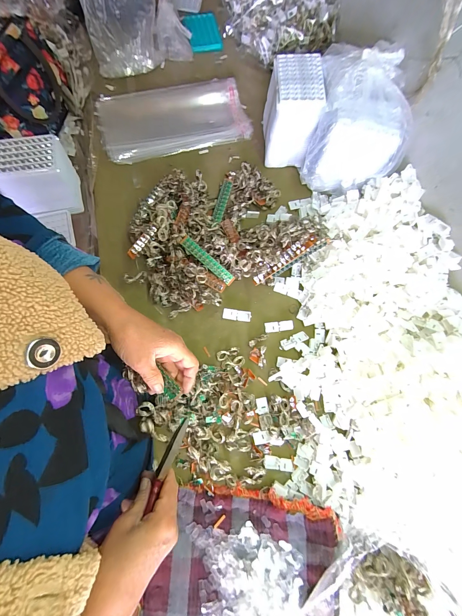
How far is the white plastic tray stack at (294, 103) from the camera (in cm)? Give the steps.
Endpoints: (296, 54), (296, 168)
Real size ~ 24.3 cm
Size in the image = 168 - 54 = 114 px
Focal length ~ 270 px
Distance from the camera = focal length * real size / size in the image = 270 * 24.3 / 114 = 57.6 cm
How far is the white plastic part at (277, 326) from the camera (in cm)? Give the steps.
Endpoints: (264, 328), (293, 325)
Real size ~ 5.8 cm
Size in the image = sqrt((293 - 264)**2 + (328 - 325)**2) = 29 px
Distance from the camera = focal length * real size / size in the image = 270 * 5.8 / 29 = 54.0 cm
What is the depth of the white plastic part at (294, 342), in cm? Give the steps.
Endpoints: (280, 349), (307, 335)
Real size ~ 5.9 cm
Size in the image = sqrt((307 - 280)**2 + (349 - 335)**2) = 30 px
Distance from the camera = focal length * real size / size in the image = 270 * 5.9 / 30 = 53.1 cm
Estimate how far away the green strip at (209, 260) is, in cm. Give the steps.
Endpoints: (181, 239), (232, 283)
Real size ~ 13.2 cm
Size in the image = sqrt((232 - 181)**2 + (283 - 239)**2) = 67 px
Distance from the camera = focal length * real size / size in the image = 270 * 13.2 / 67 = 53.2 cm
